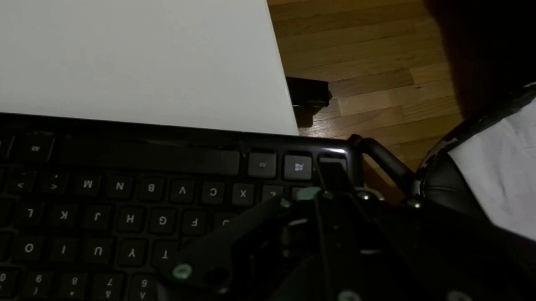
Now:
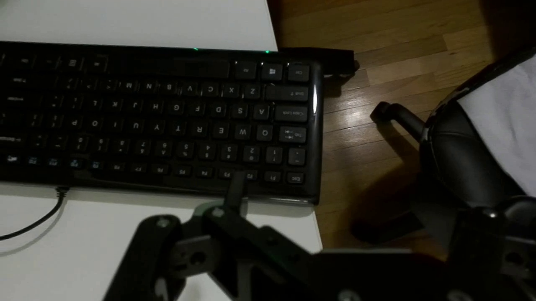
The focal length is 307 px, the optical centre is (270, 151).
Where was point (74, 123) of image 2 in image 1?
out of view
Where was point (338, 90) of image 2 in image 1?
[310, 120]
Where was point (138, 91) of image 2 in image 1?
[103, 194]
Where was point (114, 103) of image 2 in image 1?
[64, 214]
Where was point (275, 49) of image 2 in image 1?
[295, 129]
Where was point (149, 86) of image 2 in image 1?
[120, 186]
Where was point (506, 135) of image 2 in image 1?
[497, 192]
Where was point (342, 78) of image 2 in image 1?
[314, 108]
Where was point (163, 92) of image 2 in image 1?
[142, 196]
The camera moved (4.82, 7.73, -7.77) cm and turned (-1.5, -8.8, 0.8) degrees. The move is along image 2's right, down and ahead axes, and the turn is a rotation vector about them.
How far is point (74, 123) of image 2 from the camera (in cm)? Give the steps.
In image 1: out of view, so can't triangulate
Estimated depth: about 27.7 cm
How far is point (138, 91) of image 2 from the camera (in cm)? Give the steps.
In image 1: (103, 194)
Lens distortion: small
With the camera's turn undone = (103, 194) rotated by (1.5, 8.8, -0.8) degrees = (161, 185)
Shift in y = 185 - 91 = 94 px
Pixels from centre = 185 - 151 = 34 px
Depth = (focal length * move down - pixels from centre * move ahead) / shift = (307 * 7.73 - 34 * (-7.77)) / 94 = (2373.11 - (-264.18)) / 94 = 2637.29 / 94 = 28.1 cm
